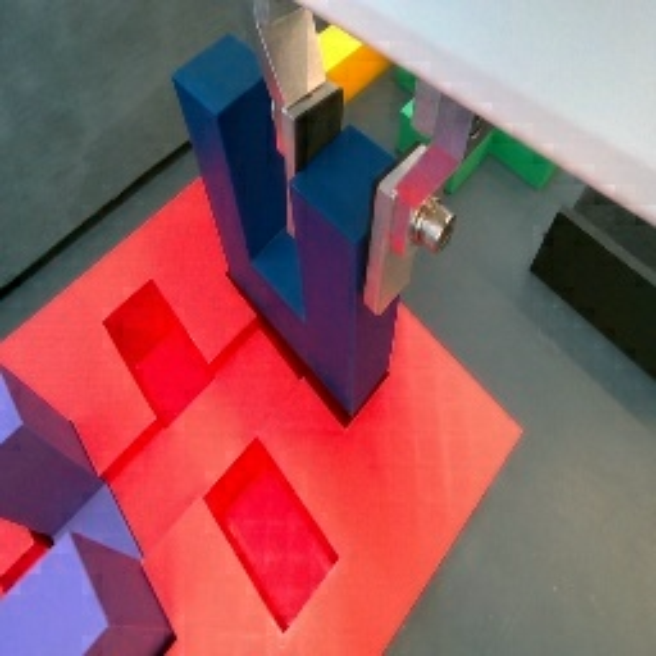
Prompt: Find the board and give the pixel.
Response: (411, 488)

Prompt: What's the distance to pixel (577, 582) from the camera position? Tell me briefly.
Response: It's 8.7 in away.

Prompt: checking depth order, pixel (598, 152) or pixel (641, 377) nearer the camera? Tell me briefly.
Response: Pixel (598, 152) is closer to the camera.

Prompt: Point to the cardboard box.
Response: No cardboard box in view, so I can't say.

